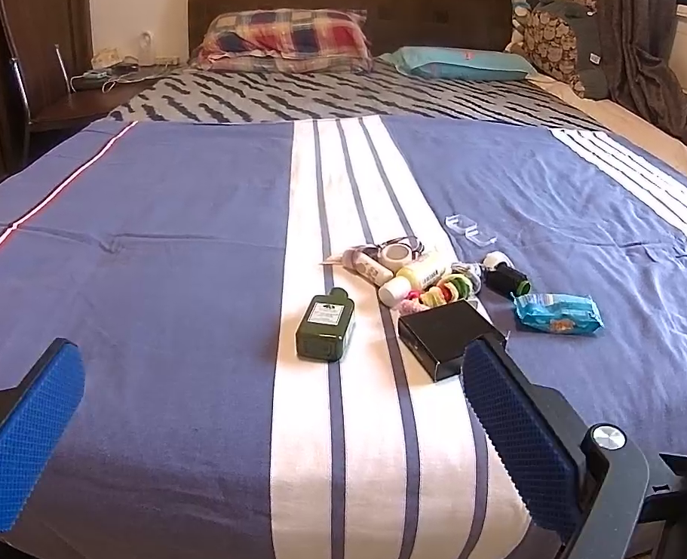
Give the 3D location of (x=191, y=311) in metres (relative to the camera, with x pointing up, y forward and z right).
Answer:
(-0.034, 0.436, -0.147)

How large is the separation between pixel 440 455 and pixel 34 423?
296 mm

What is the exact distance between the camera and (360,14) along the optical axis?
5.801 feet

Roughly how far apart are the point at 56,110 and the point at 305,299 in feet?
4.906

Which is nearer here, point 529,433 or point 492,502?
point 529,433

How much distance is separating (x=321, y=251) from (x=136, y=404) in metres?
0.286

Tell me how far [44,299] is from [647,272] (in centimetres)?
72.8

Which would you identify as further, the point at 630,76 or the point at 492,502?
the point at 630,76

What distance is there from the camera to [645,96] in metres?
1.242

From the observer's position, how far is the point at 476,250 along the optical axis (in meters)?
0.555

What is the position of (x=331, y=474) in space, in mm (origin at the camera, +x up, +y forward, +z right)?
(-140, 313, -5)

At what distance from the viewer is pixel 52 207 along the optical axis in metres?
0.590

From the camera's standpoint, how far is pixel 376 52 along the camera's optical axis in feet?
6.073

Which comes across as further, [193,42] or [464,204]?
[193,42]

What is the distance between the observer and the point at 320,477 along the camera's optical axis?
0.311 metres

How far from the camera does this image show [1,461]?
66 millimetres

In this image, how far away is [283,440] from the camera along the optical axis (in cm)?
32.7

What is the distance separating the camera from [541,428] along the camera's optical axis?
0.083 m

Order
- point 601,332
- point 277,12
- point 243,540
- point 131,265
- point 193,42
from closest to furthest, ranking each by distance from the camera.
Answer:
point 243,540
point 601,332
point 131,265
point 277,12
point 193,42

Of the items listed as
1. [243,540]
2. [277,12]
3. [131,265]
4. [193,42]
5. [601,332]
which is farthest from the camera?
[193,42]

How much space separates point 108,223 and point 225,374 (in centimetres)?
33.4

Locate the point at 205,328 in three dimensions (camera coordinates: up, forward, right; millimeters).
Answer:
(-48, 418, -127)

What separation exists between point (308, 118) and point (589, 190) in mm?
643
